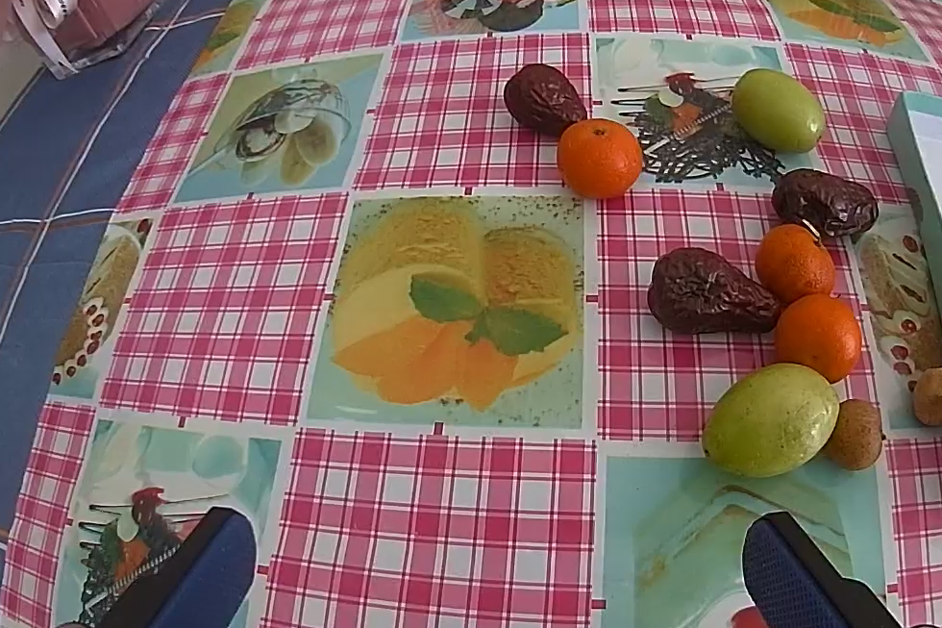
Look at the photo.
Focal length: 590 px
Operator: Suppose a robot drags the dark brown wrinkled fruit @ (695, 289) a little to the right. Relative to the image, is that toward the centre or away from the centre?
Robot: Away from the centre.
Operator: Does the dark brown wrinkled fruit @ (695, 289) fall inside the left half of the frame?
Robot: No.
